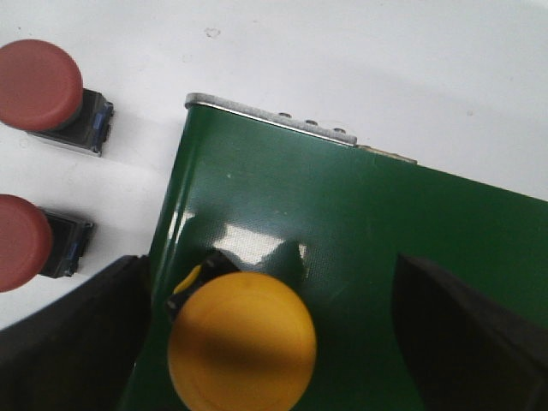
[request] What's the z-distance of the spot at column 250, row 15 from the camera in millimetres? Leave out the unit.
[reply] 272
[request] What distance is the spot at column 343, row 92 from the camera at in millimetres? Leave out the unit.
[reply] 277
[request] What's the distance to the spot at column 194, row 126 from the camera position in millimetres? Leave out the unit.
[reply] 189
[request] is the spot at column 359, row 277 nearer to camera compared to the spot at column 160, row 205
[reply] Yes
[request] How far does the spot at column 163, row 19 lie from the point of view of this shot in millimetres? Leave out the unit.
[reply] 261
